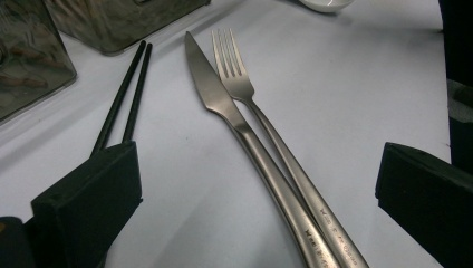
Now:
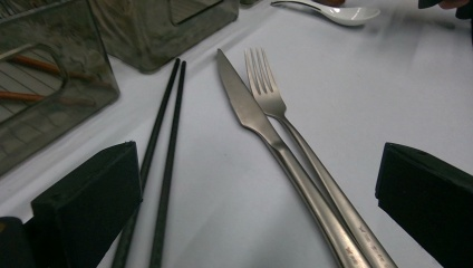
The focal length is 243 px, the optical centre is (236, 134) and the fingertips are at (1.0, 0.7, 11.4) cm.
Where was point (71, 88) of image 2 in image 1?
[15, 67]
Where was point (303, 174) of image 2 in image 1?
[268, 158]
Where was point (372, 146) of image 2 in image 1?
[340, 130]
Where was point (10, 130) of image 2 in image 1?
out of view
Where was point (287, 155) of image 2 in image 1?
[251, 139]
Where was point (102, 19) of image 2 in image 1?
out of view
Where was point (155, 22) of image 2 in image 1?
[116, 0]
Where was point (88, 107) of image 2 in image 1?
[38, 89]
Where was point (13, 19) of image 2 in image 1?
out of view
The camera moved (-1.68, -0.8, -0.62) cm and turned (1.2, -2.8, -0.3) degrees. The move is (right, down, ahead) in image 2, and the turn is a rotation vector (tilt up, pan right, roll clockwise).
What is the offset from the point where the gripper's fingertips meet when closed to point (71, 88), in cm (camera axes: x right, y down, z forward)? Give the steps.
Same point in image 1: (15, 67)
Lens distortion: small
With the camera's turn undone = (15, 67) rotated by (-1.2, 2.8, 0.3) degrees = (37, 74)
Parallax in x = 37 − 71 = -34 px
Pixels from centre = 37 − 236 = -199 px
Depth = (focal length × move right − pixels from centre × move ahead) / parallax = (243 × (-1.68) − (-199) × (-0.62)) / (-34) = (-408.24 − 123.38) / (-34) = -531.62 / (-34) = 15.6 cm
Right of the camera = (x − centre x) × depth / focal length = (71 − 236) × 15.6 / 243 = -10.6 cm
Down from the camera = (y − centre y) × depth / focal length = (88 − 134) × 15.6 / 243 = -3.0 cm
From the fingertips = (right, down, depth) − fingertips = (-10.6, -3.0, 15.6) − (1.0, 0.7, 11.4) = (-11.6, -3.7, 4.2) cm
Between the fingers? no
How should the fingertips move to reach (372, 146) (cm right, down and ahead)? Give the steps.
Same point in image 1: (340, 130)
Lens distortion: small
With the camera's turn undone = (340, 130) rotated by (-1.2, 2.8, 0.3) degrees = (354, 136)
Parallax in x = 354 − 372 = -18 px
Pixels from centre = 354 − 236 = 118 px
Depth = (focal length × move right − pixels from centre × move ahead) / parallax = (243 × (-1.68) − 118 × (-0.62)) / (-18) = (-408.24 − (-73.16)) / (-18) = -335.08 / (-18) = 18.6 cm
Right of the camera = (x − centre x) × depth / focal length = (372 − 236) × 18.6 / 243 = 10.4 cm
Down from the camera = (y − centre y) × depth / focal length = (146 − 134) × 18.6 / 243 = 0.9 cm
From the fingertips = (right, down, depth) − fingertips = (10.4, 0.9, 18.6) − (1.0, 0.7, 11.4) = (9.4, 0.2, 7.2) cm
Between the fingers? no
